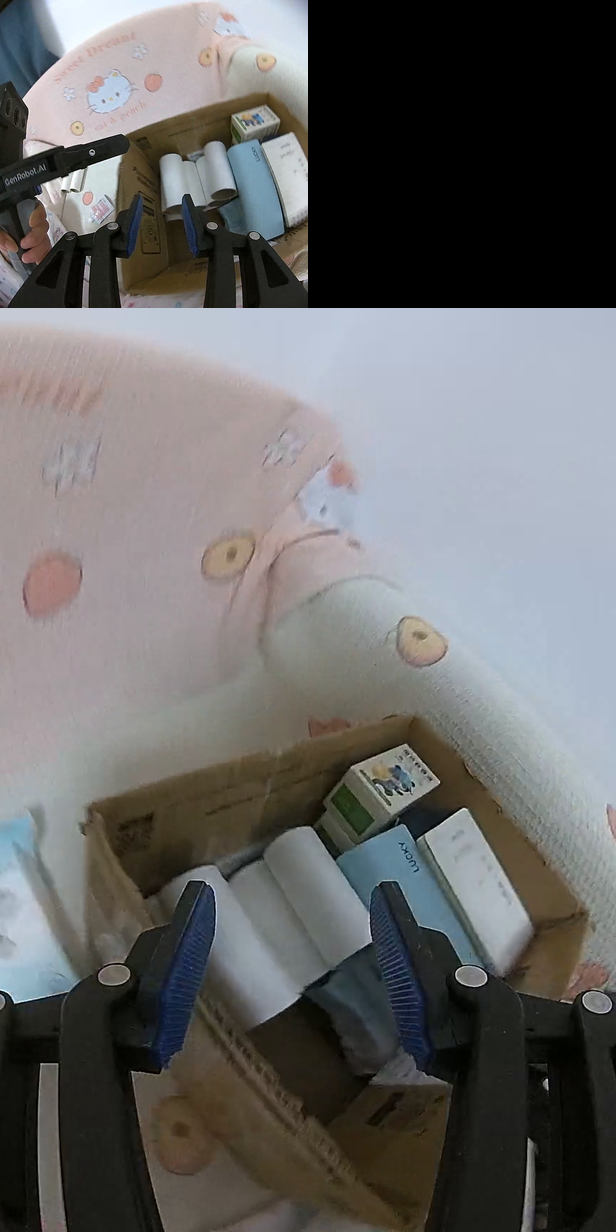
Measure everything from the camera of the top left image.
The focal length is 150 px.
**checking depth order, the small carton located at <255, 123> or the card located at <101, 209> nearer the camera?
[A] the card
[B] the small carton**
B

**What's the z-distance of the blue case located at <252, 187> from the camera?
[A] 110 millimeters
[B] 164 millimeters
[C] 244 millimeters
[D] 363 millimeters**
B

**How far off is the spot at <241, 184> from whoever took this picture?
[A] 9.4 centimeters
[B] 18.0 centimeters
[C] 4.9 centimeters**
B

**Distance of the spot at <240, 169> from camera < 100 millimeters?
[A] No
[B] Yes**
A

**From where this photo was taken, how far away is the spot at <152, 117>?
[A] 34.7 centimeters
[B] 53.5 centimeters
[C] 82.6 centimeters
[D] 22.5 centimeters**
B

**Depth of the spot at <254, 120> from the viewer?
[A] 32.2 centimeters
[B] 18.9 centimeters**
B

